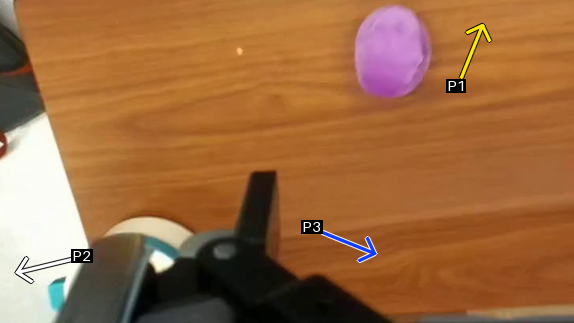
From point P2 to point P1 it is 145.0 cm.
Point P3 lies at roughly 52.7 cm from the camera.
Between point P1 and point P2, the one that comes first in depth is point P1.
